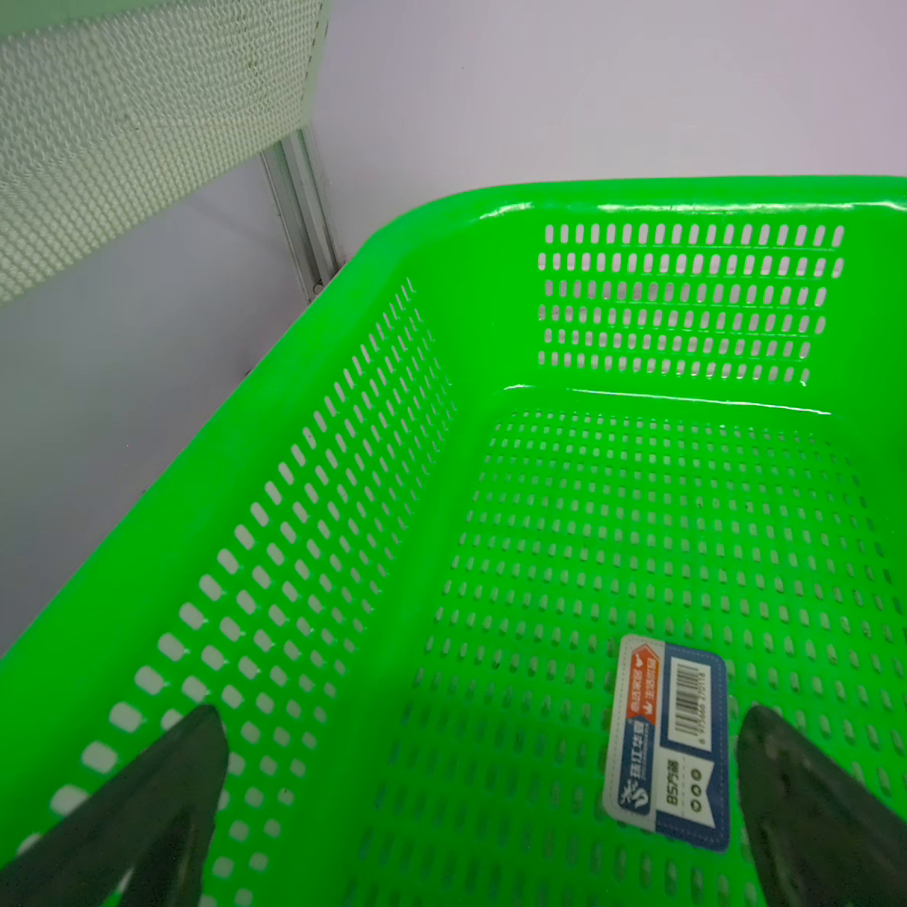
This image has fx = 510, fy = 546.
Q: left or right of the jaws: the label sticker seen at (667, 766)
Tell me briefly.
A: From what I can see, right.
Q: Along the approach direction, how far is the bright green perforated tray seen at (809, 426) past the fingertips? Tell me briefly.
A: Roughly 17.3 centimetres ahead of the tips.
Q: Do the fingers need to come up or go down in the wrist cam's view to aim at the label sticker seen at (667, 766)? Answer in a sentence.
A: Move down in the image.
Q: hmm, the bright green perforated tray seen at (809, 426)... left of my hand or right? Tell me briefly.
A: Confirmed: right.
Q: How much more forward travel do the fingers need to be level with the label sticker seen at (667, 766)? Tell me briefly.
A: 4.2 centimetres.
